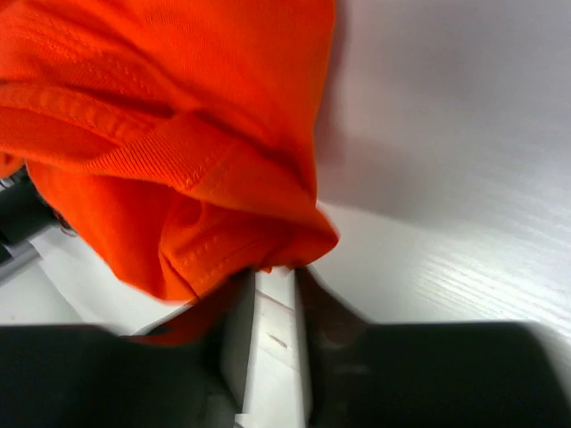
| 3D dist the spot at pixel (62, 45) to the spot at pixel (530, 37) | 14.4 centimeters |
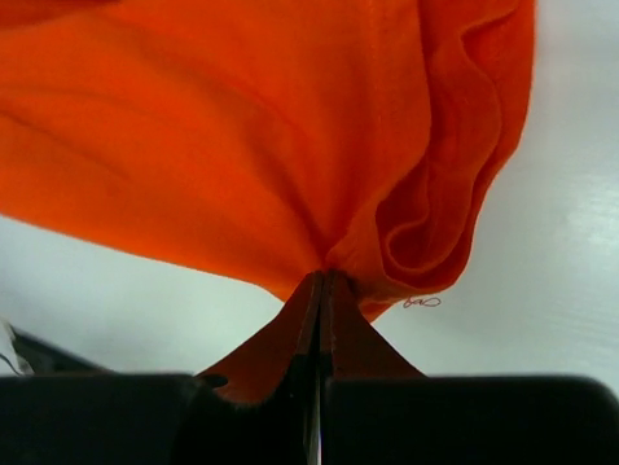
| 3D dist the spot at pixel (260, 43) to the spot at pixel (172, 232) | 8.3 centimeters |
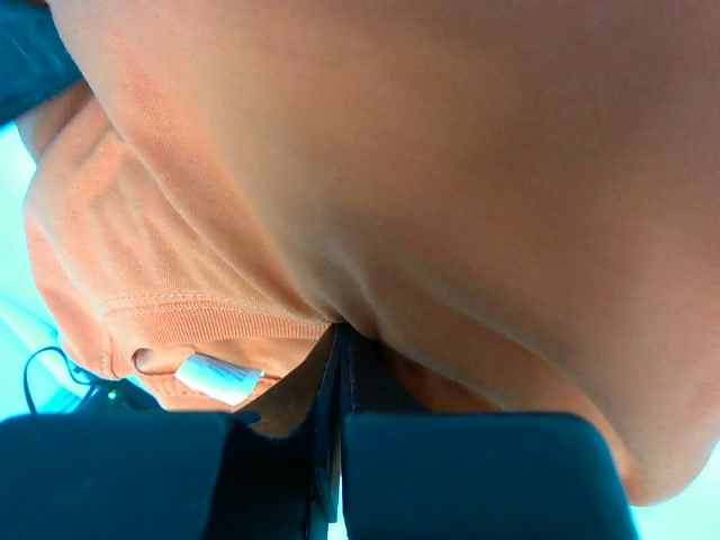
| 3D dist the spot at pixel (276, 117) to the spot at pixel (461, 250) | 5.3 centimeters |
